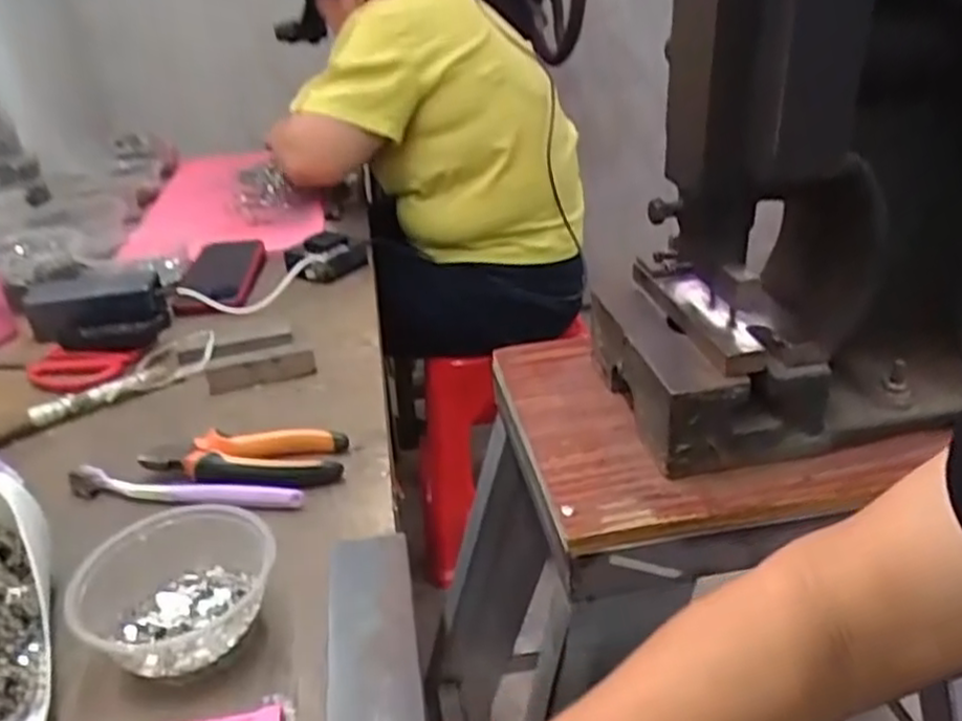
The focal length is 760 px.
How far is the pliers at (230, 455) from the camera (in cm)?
56.6
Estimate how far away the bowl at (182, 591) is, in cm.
43.0
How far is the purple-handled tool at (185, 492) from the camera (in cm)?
54.5
